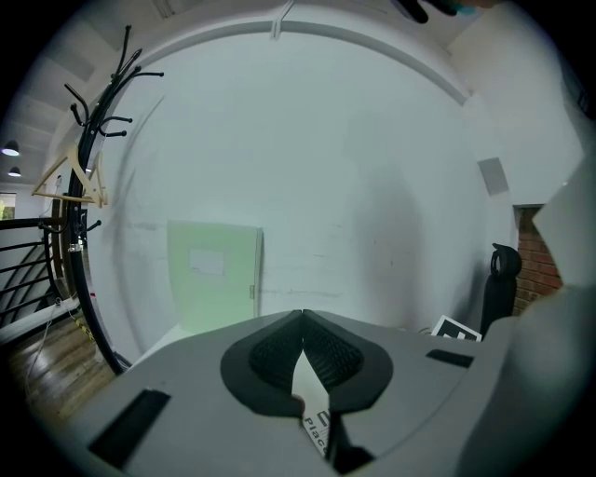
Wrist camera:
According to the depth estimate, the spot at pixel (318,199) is 37 cm from the camera.
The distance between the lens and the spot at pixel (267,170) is 36 cm.
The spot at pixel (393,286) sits 41 cm from the camera.
